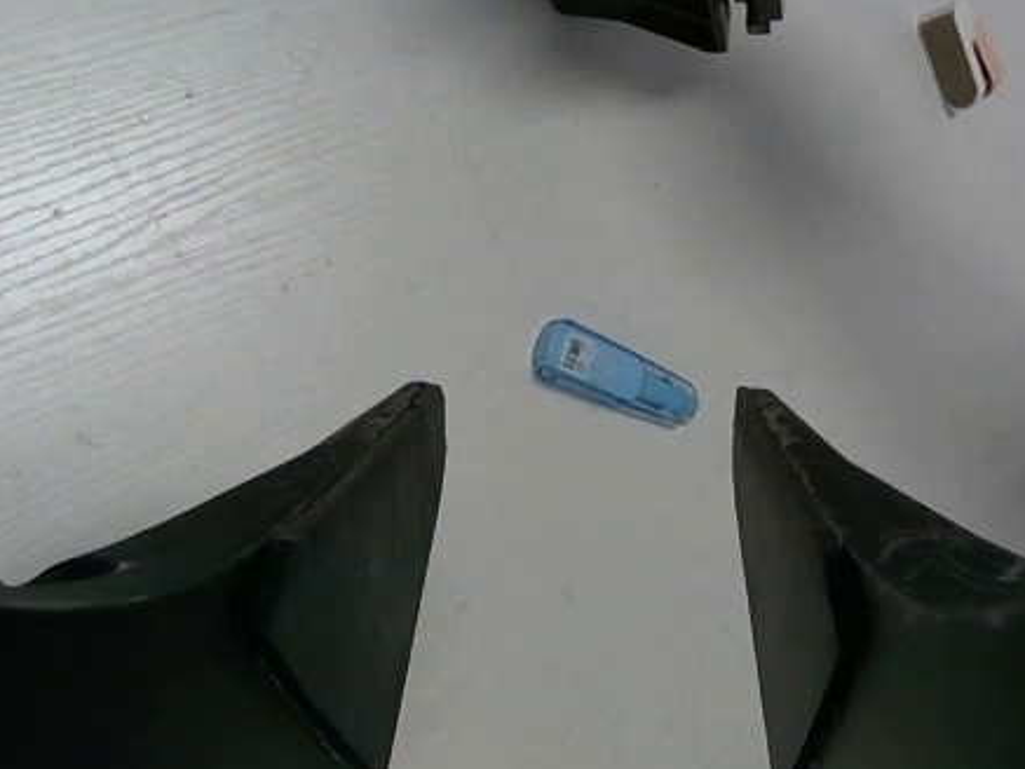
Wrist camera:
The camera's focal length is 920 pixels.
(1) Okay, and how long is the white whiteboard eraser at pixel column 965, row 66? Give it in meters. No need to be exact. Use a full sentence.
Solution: At its longest, the white whiteboard eraser at pixel column 965, row 66 measures roughly 0.06 metres.
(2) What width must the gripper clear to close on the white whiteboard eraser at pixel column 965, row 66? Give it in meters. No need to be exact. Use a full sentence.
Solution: The real width of the white whiteboard eraser at pixel column 965, row 66 is roughly 0.04 metres.
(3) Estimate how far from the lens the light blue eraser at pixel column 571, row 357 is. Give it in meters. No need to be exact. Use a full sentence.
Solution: Measured from the camera, the light blue eraser at pixel column 571, row 357 is 0.38 metres away.
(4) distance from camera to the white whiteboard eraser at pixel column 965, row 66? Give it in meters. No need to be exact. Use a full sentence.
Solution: The white whiteboard eraser at pixel column 965, row 66 sits 0.57 metres from the camera.
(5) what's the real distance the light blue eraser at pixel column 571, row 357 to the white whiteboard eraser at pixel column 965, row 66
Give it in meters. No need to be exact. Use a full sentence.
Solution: The vector from the light blue eraser at pixel column 571, row 357 to the white whiteboard eraser at pixel column 965, row 66 has a length of 0.35 metres.
